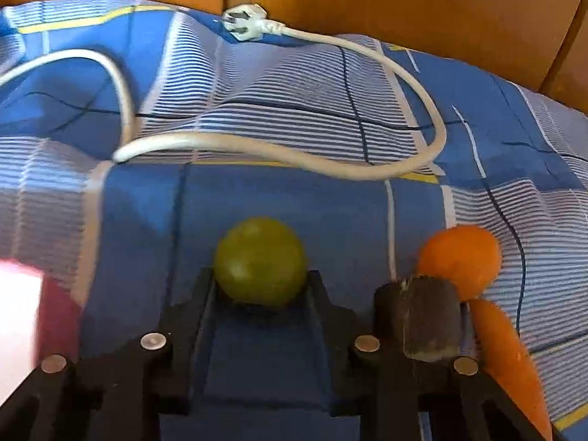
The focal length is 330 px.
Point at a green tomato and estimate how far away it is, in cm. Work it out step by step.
Location: (259, 264)
Edges: (215, 255), (306, 266)
Span in the image = √((306 - 215)² + (266 - 255)²) = 92 px
Real span ≈ 3.1 cm
Distance = focal length × real span / span in the image = 330 × 3.1 / 92 = 11.1 cm
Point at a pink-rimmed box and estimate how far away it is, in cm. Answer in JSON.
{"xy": [24, 321], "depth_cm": 7.5}
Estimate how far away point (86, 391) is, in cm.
6.1
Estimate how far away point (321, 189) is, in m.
0.150
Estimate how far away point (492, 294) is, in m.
0.130
